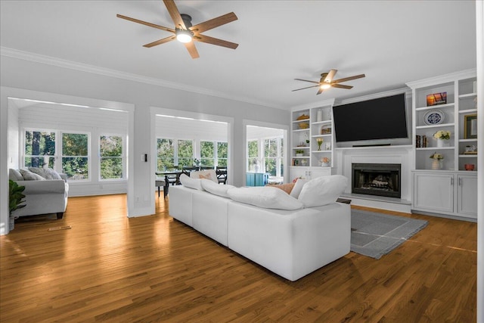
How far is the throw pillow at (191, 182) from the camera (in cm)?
394.3
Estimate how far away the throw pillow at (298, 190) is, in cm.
267.2
